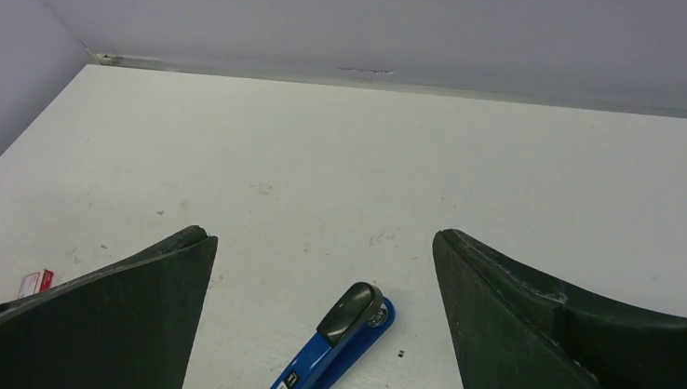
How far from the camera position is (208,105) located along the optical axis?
0.687 m

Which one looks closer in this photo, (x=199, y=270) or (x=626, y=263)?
(x=199, y=270)

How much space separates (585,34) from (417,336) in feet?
1.278

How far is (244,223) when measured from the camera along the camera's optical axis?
0.529 m

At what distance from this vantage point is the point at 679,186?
429mm

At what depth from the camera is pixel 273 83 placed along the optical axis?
0.682 meters

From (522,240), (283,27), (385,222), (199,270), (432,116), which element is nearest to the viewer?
(199,270)

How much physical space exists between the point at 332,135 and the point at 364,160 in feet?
0.233

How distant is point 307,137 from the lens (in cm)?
59.1

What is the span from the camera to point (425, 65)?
591mm

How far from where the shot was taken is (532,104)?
53.2 centimetres

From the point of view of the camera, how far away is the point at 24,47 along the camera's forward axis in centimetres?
78.4

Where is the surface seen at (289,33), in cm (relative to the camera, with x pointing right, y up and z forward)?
(-8.6, 25.7, 63.8)

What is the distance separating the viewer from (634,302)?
1.240ft

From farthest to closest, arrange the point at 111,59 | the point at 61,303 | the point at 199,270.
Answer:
the point at 111,59
the point at 199,270
the point at 61,303

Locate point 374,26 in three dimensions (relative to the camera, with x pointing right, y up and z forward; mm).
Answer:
(44, 237, 566)

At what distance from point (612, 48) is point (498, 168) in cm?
18.7

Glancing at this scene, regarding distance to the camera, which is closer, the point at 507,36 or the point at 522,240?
the point at 522,240

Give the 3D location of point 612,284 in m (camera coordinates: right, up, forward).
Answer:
(0.256, -0.085, 0.391)

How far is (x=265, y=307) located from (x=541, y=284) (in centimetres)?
40.3

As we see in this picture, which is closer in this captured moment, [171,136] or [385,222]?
[385,222]

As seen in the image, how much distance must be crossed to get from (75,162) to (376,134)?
0.530 meters

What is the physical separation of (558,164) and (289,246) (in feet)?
1.089
